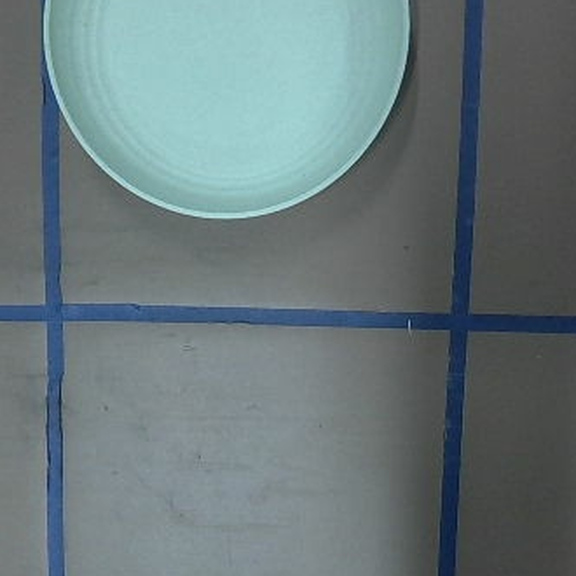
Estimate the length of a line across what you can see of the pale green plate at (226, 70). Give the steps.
Actual size ≈ 19.3 cm
Edge pixels: (51, 78), (400, 78)
Size in the image = 400 − 51 = 349 px
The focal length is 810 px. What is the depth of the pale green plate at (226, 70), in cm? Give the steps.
Distance = focal length × actual size ÷ size in the image = 810 × 19.3 ÷ 349 = 44.8 cm
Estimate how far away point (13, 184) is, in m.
0.482
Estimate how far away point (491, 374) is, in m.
0.474
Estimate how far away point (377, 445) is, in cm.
48.4
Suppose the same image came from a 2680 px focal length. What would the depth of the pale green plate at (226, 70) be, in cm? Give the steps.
Distance = focal length × actual size ÷ size in the image = 2680 × 19.3 ÷ 349 = 148.2 cm
